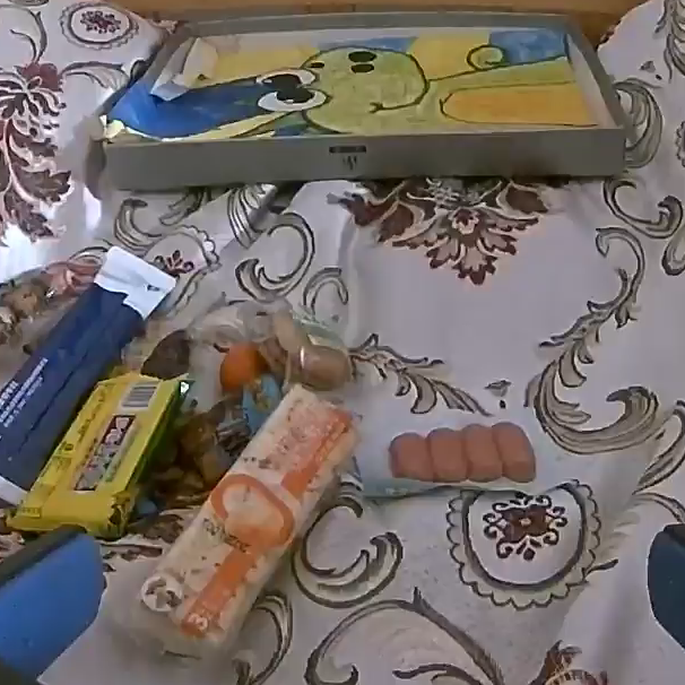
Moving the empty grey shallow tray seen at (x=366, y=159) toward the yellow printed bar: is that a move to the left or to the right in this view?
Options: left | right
left
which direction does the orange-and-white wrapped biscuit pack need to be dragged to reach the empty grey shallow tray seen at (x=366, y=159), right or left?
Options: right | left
right
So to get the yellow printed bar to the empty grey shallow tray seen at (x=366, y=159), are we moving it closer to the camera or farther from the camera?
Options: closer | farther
farther
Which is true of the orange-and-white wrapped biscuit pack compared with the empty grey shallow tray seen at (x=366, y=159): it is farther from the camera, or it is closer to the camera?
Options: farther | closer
closer
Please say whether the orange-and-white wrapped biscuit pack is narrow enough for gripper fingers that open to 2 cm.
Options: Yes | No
No
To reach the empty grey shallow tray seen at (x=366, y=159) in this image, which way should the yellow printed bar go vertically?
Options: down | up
up
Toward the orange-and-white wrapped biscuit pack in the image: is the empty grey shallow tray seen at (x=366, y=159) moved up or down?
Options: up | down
down
